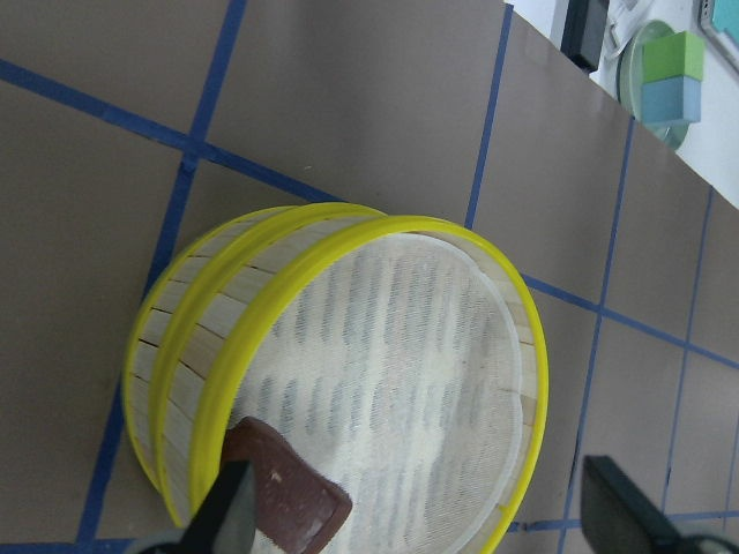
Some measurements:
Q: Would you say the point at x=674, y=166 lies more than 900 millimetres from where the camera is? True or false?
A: false
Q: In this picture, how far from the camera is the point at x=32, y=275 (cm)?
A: I'd say 27.6 centimetres.
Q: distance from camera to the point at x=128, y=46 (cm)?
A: About 29.9 centimetres from the camera.
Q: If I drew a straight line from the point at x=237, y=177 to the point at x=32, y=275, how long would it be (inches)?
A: Around 5.0 inches, point to point.
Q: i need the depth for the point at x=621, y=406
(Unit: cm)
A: Around 64.2 centimetres.
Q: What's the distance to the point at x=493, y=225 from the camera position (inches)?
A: I'd say 19.3 inches.
